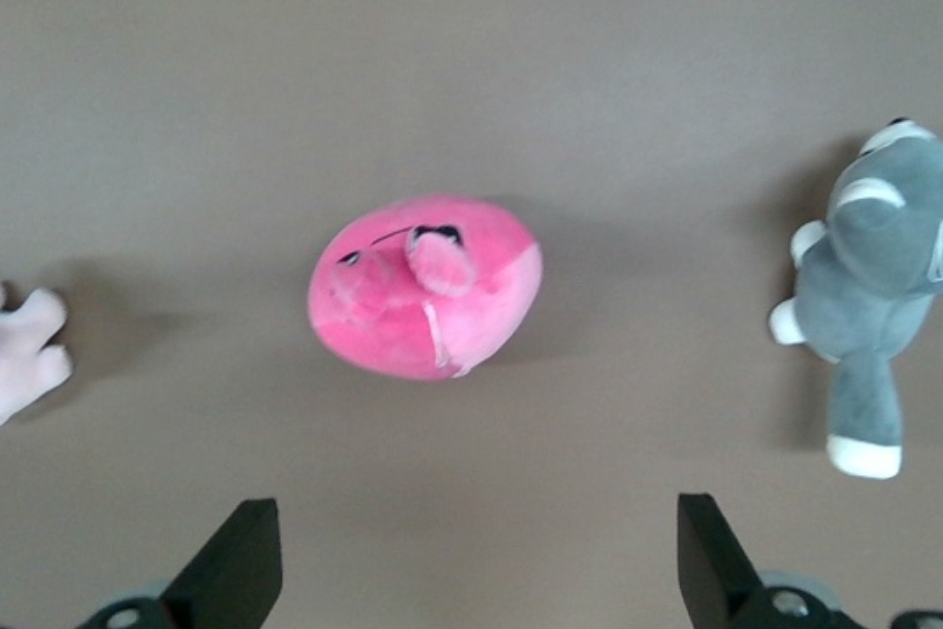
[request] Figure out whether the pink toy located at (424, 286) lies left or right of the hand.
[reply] left
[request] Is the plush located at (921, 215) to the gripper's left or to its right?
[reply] right
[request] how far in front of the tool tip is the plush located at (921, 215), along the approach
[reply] about 29.7 centimeters
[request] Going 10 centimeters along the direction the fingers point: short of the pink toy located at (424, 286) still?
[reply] yes
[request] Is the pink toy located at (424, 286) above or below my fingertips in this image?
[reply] above
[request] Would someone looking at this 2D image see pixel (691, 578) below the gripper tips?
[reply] yes
